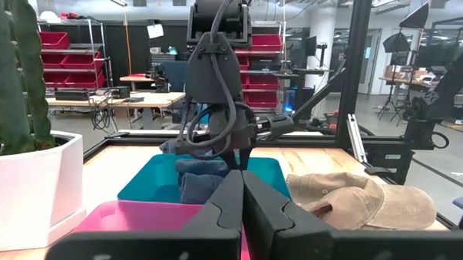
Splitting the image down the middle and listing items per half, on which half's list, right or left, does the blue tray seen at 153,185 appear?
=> left
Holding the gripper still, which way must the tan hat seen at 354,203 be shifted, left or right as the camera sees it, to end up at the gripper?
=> left
